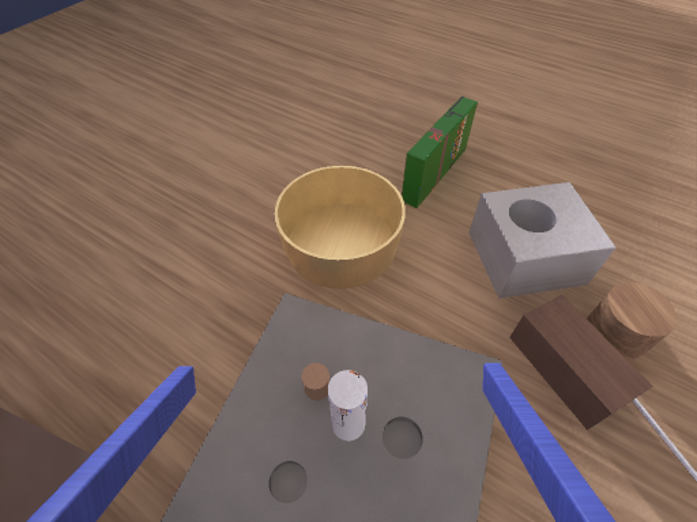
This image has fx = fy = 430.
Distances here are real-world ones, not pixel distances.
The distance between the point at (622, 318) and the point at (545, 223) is 7.9 cm.
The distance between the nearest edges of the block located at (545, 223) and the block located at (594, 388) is 1.9 cm.
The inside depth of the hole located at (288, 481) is 0.6 cm.
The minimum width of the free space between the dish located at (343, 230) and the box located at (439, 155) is 2.0 cm.
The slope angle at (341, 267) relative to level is 87 deg.
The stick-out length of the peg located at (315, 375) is 1.6 cm.
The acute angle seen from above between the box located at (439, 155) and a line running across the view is 55 deg.
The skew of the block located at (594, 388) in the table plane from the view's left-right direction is 62 deg.
